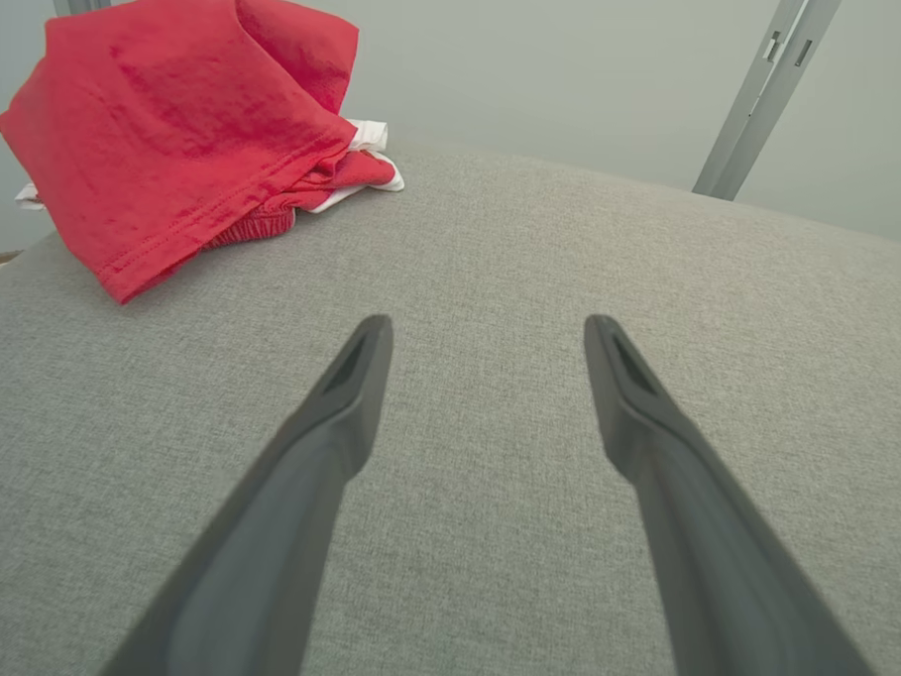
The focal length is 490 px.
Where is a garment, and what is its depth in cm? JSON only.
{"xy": [179, 131], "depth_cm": 26.8}
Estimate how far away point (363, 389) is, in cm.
8.6
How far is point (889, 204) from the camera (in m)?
0.77
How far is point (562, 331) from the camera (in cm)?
28.4
